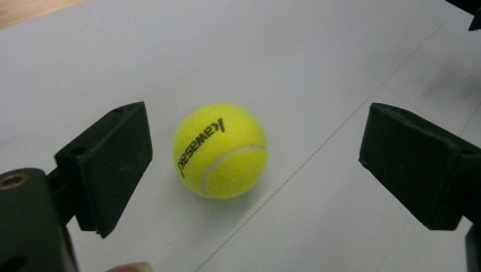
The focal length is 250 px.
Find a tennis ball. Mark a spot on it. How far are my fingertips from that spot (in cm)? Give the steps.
Where the fingertips would meet: pixel (251, 125), depth ~ 10.8 cm
Tennis ball: pixel (219, 142), depth ~ 14.5 cm
Forward = object depth - fingertip depth = 14.5 - 10.8 = 3.7 cm
Right of the fingertips ~ -1.7 cm
Down from the fingertips ~ 0.8 cm
Total distance = sqrt(forward**2 + right**2 + down**2) = sqrt(3.7**2 + (-1.7)**2 + 0.8**2) = 4.1 cm
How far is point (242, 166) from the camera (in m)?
0.148
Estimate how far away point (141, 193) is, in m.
0.184
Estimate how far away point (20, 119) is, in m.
0.198
